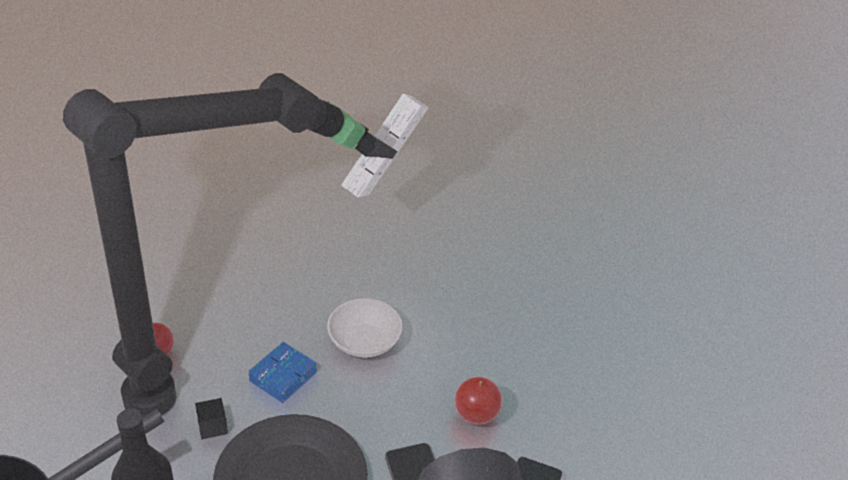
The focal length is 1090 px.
Question: Find which of the spot at (x=326, y=65) and the cube at (x=211, y=418) lies farther from the camera.
(1) the cube at (x=211, y=418) (2) the spot at (x=326, y=65)
Answer: 2

Question: Which of the two, the box at (x=392, y=138) or the spot at (x=714, y=148), is further from the camera?
(1) the box at (x=392, y=138) (2) the spot at (x=714, y=148)
Answer: 2

Question: Using depth, how far is the cube at (x=211, y=418) from the box at (x=392, y=138)?
(1) 1.1m (2) 1.7m (3) 0.8m (4) 0.5m
Answer: 4

Question: Is the spot at (x=345, y=237) more in the foreground than the spot at (x=14, y=375)?
(1) No (2) Yes
Answer: 1

Question: Say which is nearer to the lens: the spot at (x=582, y=360) or the spot at (x=121, y=268).
(1) the spot at (x=582, y=360) (2) the spot at (x=121, y=268)
Answer: 2

